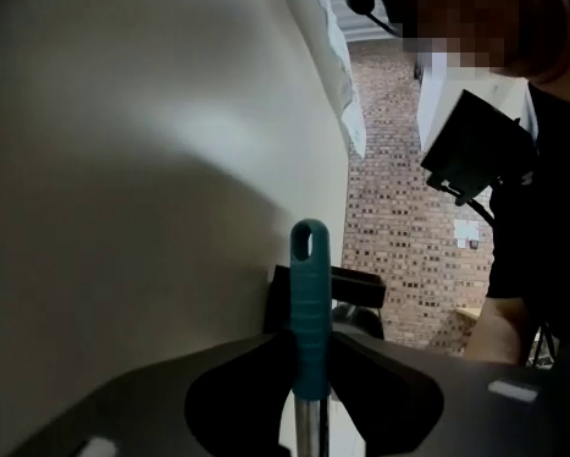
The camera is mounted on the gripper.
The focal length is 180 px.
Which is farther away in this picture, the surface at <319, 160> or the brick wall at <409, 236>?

brick wall at <409, 236>

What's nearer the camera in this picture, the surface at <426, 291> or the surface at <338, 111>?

surface at <338, 111>

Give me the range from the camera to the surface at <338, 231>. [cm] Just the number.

49.8

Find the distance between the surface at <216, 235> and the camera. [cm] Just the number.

13.2

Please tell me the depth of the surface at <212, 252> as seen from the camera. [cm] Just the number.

13.0

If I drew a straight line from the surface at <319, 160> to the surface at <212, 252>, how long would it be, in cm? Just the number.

25.9

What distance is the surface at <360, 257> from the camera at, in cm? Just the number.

190.2

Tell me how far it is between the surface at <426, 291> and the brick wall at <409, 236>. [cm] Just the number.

62.2

